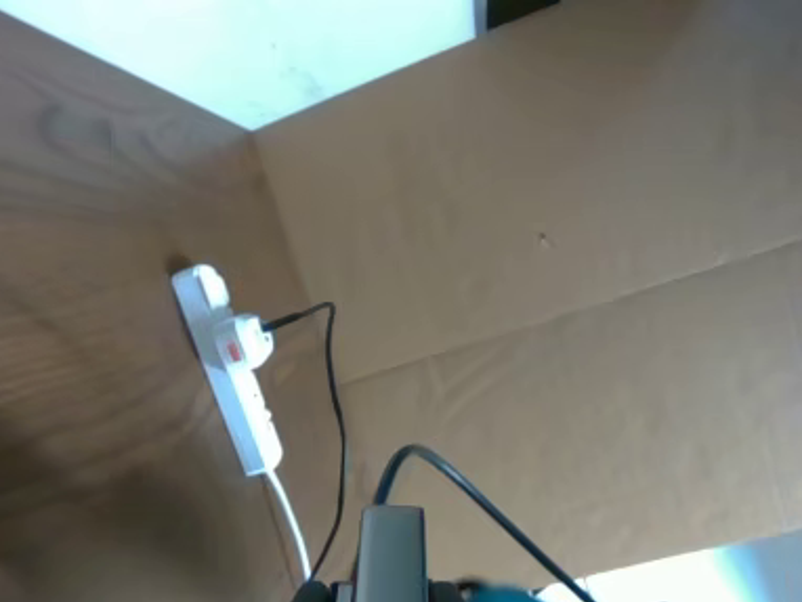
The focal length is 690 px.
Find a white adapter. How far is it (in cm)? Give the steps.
Position in the image: (231, 338)
Edge pixels: (202, 265), (280, 460)
Apparent size = √((280 - 202)² + (460 - 265)²) = 210 px
Physical size ≈ 20.5 cm
Distance = focal length · physical size / apparent size = 690 · 20.5 / 210 = 67.4 cm
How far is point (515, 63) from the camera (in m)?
0.930
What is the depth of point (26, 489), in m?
0.381
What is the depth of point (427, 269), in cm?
100.4
